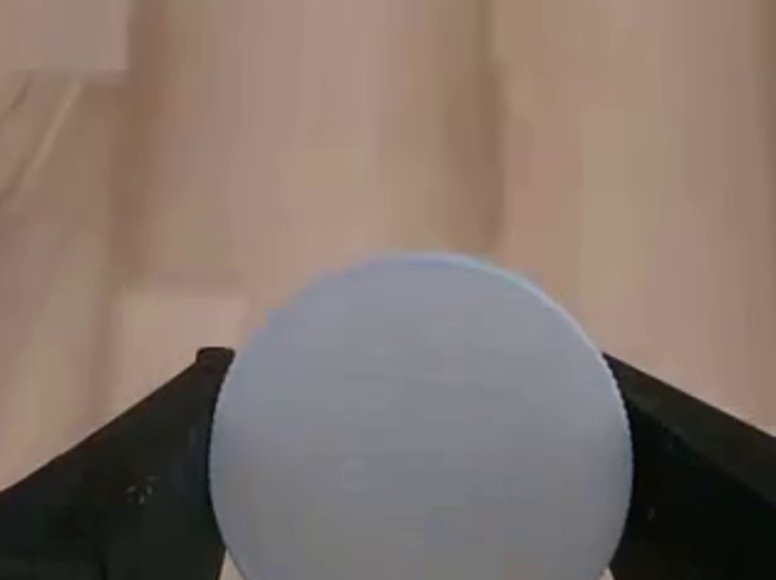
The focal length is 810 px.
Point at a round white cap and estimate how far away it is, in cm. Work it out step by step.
Pixel: (420, 462)
Edge pixels: (211, 464), (630, 464)
Size in the image = 630 − 211 = 419 px
Real size ≈ 4.5 cm
Distance from the camera = focal length × real size / size in the image = 810 × 4.5 / 419 = 8.7 cm
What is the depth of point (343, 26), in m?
0.31
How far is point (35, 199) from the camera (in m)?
0.28
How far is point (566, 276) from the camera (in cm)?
29.6
